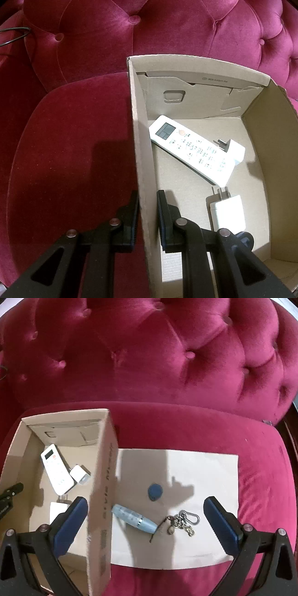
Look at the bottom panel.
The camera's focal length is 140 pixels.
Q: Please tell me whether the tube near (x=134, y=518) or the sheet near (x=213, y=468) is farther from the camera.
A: sheet
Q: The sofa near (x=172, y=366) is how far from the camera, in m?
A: 0.294
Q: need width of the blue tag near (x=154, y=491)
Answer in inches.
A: 1.2
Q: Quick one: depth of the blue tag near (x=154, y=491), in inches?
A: 10.4
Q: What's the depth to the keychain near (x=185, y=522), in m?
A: 0.241
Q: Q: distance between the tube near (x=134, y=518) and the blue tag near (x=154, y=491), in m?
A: 0.065
